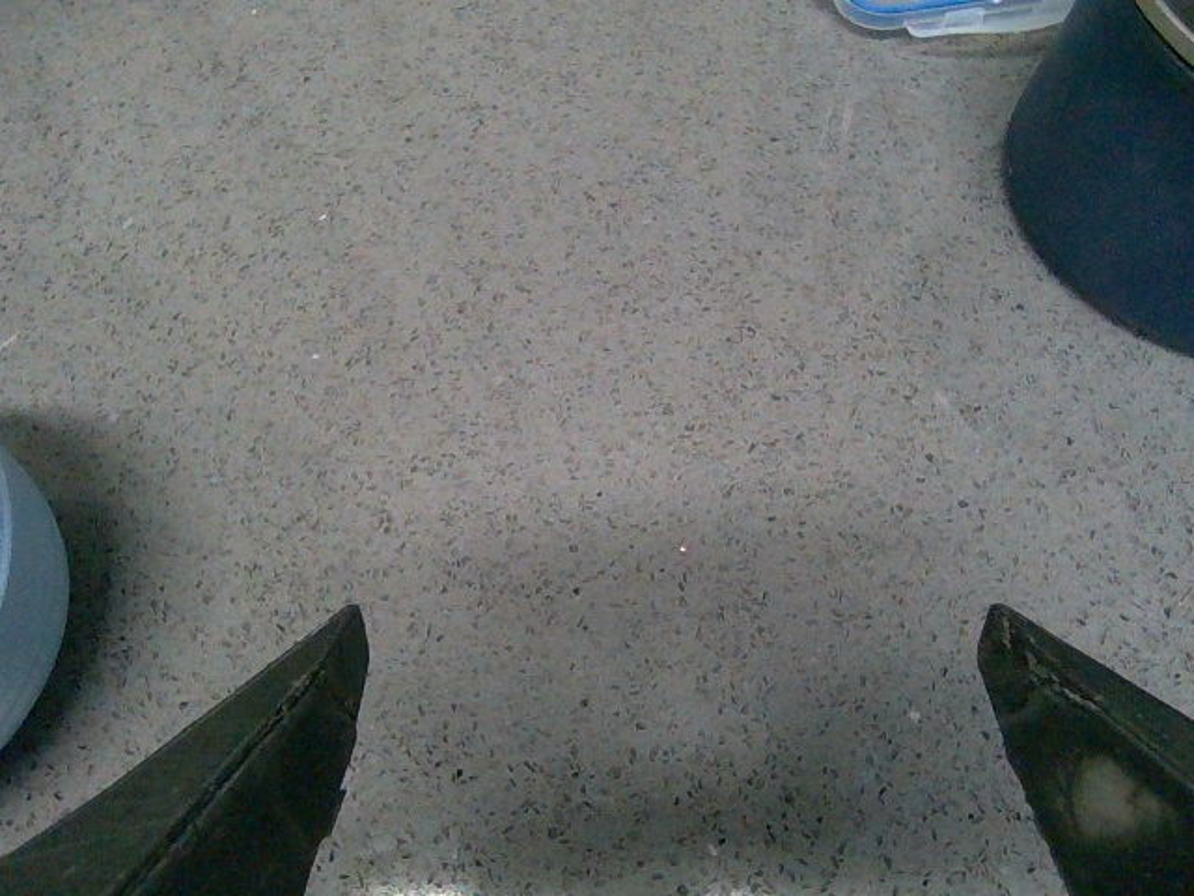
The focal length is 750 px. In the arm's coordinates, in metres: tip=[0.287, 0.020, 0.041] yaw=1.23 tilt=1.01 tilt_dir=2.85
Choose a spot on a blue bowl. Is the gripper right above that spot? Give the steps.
Blue bowl: at (23, 598)
Where the gripper would land: (655, 737)
Offset right in the image ≈ -0.153 m
Offset up in the image ≈ 0.024 m
Image right, in the arm's axes = (cos(yaw), sin(yaw)) = (cos(1.23), sin(1.23)) = (0.334, 0.942)
Image up, in the arm's axes = (-sin(yaw), cos(yaw)) = (-0.942, 0.334)
Move = offset right × image right + offset up × image up = -0.153 × (0.334, 0.942) + 0.024 × (-0.942, 0.334) = (-0.074, -0.136) m
Goal = tip + move = (0.287, 0.020) + (-0.074, -0.136) = (0.213, -0.116) m
Length of the move = √((-0.074)² + (-0.136)²) = 0.155 m
Lined up (within 0.02 m)? 0.155 ≥ 0.02, so no
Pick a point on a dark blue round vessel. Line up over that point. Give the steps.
Dark blue round vessel: at (1118, 168)
Where the gripper would land: (655, 737)
Offset right in the image ≈ 0.144 m
Offset up in the image ≈ 0.156 m
Image right, in the arm's axes = (cos(yaw), sin(yaw)) = (cos(1.23), sin(1.23)) = (0.334, 0.942)
Image up, in the arm's axes = (-sin(yaw), cos(yaw)) = (-0.942, 0.334)
Move = offset right × image right + offset up × image up = 0.144 × (0.334, 0.942) + 0.156 × (-0.942, 0.334) = (-0.099, 0.188) m
Goal = tip + move = (0.287, 0.020) + (-0.099, 0.188) = (0.188, 0.208) m
Length of the move = √((-0.099)² + 0.188²) = 0.212 m
Already lined up (within 0.02 m)? 0.212 ≥ 0.02, so no
